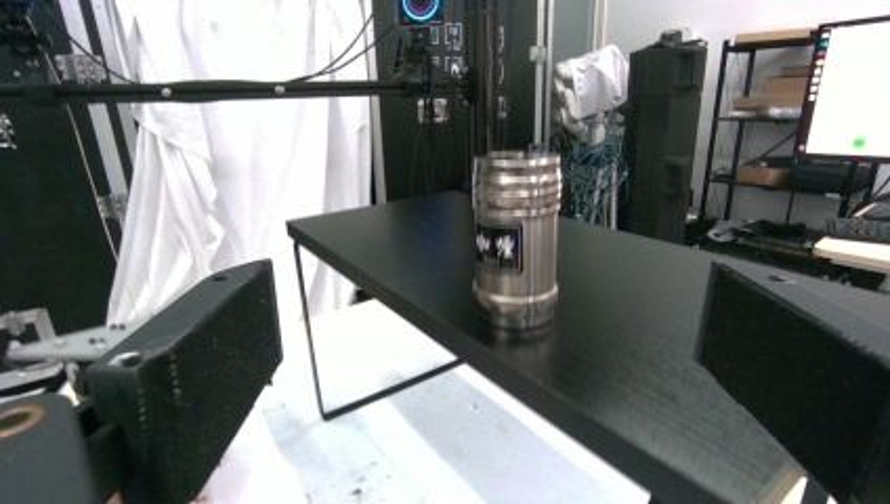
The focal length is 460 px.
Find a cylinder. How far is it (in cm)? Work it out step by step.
Location: (517, 177)
Endpoints: (516, 152), (516, 328)
Size in the image = 328 - 152 = 176 px
Real size ≈ 8.2 cm
Distance = focal length · real size / size in the image = 460 · 8.2 / 176 = 21.4 cm
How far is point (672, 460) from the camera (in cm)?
13.7
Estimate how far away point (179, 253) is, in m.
1.663
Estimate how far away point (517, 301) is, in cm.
21.3
